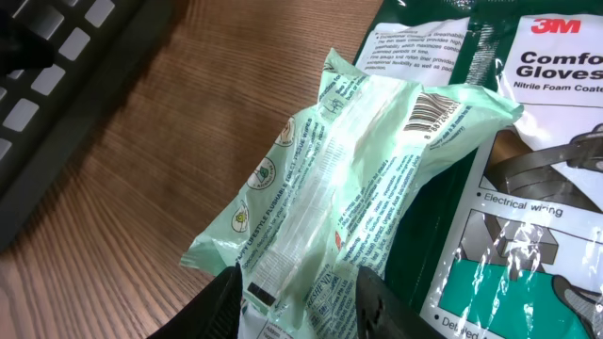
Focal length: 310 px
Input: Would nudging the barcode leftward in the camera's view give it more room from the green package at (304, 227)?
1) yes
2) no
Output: 2
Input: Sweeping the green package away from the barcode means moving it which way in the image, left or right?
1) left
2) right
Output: 1
